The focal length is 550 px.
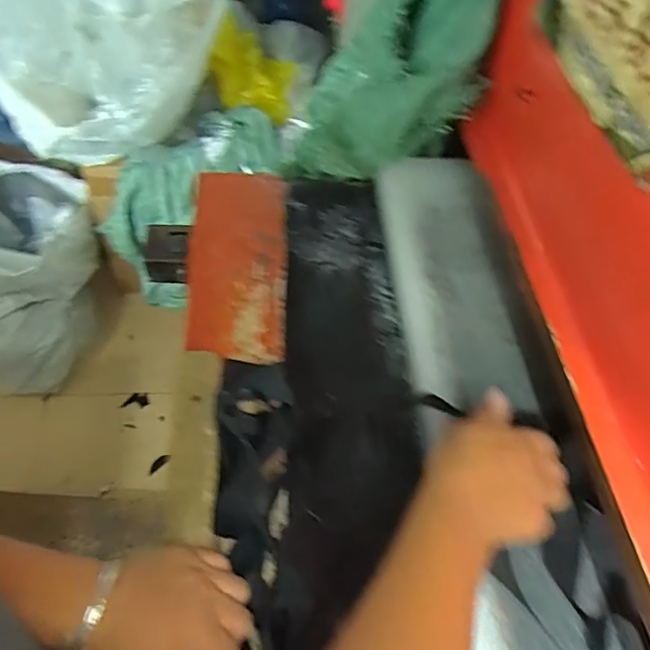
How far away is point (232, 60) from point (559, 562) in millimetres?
1348

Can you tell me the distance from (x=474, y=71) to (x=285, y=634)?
25.28 inches

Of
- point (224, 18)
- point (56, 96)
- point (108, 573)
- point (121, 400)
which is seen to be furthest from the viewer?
point (121, 400)

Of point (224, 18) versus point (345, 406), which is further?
point (224, 18)

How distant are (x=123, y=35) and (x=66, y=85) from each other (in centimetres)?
14.1

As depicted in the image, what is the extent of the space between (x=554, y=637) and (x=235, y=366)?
1.176 feet

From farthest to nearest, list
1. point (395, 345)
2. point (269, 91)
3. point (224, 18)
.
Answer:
point (269, 91) > point (224, 18) > point (395, 345)

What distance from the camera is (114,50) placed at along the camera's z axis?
1.013 meters

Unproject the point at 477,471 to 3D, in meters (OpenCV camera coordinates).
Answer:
(0.114, 0.110, 0.418)

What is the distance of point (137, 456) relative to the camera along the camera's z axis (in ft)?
4.978

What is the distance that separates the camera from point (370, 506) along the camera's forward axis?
500mm

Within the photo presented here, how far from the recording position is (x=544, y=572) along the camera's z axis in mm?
460

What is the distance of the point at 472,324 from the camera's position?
0.608 meters

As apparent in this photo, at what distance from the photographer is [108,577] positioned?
0.376 meters

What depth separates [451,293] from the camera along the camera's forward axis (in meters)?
0.635

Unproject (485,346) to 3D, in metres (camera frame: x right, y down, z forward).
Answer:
(0.169, 0.023, 0.589)

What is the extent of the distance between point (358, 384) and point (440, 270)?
0.576 ft

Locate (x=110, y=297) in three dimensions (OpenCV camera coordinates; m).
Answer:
(-0.583, -0.074, 1.496)

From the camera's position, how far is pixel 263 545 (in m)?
0.463

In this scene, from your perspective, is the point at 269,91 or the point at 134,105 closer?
the point at 134,105

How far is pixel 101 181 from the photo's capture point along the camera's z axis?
1.419 m

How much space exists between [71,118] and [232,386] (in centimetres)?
77.8

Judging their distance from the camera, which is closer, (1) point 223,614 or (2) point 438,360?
(1) point 223,614
